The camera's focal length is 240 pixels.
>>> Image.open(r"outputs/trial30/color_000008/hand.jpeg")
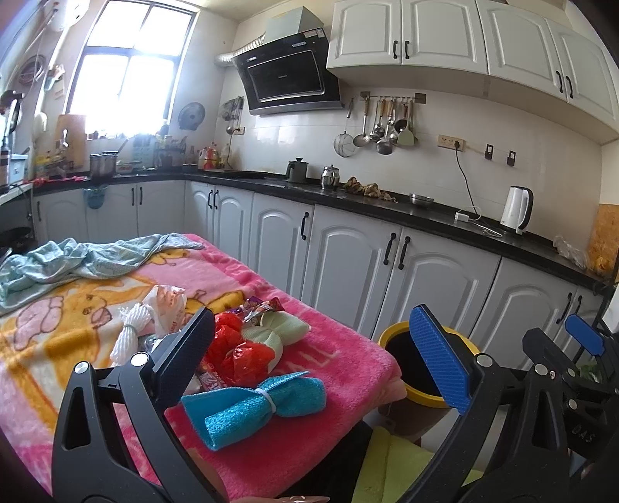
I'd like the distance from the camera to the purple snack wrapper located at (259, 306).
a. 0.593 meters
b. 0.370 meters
b.
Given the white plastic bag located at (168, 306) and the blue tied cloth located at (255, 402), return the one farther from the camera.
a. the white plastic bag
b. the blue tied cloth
a.
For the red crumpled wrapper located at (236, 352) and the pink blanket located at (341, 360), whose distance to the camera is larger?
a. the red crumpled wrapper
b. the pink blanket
b.
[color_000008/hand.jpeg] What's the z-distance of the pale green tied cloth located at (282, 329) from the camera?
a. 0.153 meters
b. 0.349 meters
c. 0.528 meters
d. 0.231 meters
b.
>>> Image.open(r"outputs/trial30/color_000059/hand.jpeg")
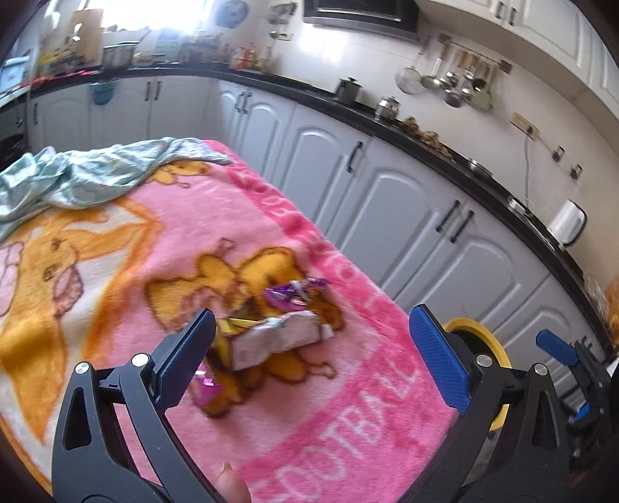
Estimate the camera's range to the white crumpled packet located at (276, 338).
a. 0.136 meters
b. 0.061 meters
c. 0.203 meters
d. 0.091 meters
c.
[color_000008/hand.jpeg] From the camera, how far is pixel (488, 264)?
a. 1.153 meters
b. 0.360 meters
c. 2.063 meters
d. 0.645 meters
d.
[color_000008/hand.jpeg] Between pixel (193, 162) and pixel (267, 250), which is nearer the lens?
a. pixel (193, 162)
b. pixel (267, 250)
b.
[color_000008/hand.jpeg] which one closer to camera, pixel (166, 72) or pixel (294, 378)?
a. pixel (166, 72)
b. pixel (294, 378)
b.
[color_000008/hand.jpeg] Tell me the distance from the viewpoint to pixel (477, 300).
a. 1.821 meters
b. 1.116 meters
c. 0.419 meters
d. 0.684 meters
d.
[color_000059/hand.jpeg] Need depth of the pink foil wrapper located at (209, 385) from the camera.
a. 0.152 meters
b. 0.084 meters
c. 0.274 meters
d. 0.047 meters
a.
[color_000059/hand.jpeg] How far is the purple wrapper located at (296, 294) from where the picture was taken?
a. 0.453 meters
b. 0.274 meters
b.
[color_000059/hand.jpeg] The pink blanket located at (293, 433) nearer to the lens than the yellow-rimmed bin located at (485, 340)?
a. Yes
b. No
a.
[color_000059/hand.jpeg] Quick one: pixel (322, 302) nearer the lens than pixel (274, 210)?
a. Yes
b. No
a.
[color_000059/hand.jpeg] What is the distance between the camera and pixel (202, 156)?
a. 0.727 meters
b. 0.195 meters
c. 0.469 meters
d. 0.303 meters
c.
